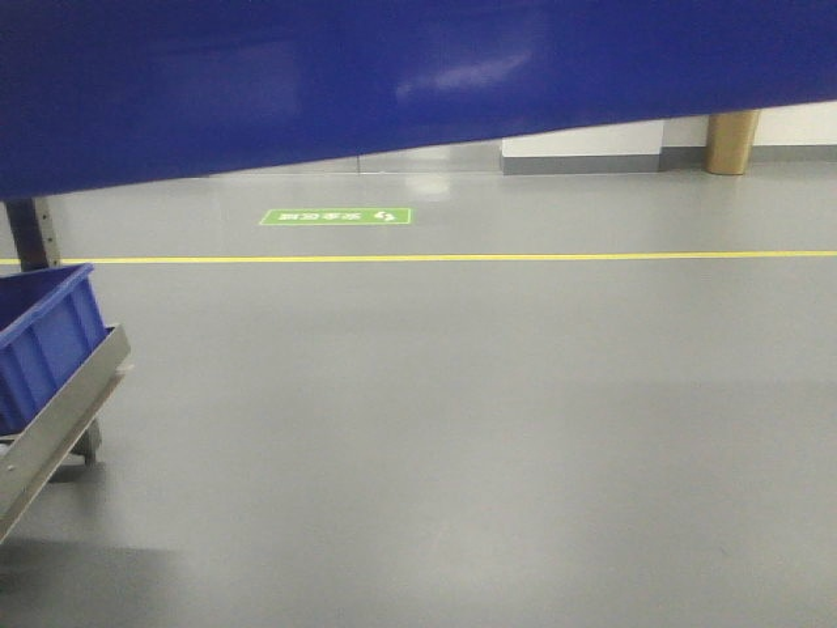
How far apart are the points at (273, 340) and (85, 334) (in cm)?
87.1
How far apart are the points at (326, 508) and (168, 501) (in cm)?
35.4
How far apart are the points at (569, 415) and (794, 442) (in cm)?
51.4
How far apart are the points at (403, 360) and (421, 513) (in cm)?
65.3
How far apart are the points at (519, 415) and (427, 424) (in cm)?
24.1
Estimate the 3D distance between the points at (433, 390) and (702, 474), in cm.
71.8
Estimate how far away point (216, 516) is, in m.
1.361
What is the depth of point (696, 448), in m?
1.527
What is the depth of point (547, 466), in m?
1.505
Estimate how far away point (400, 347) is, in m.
2.019
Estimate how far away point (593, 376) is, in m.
1.822
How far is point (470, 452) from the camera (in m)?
1.552
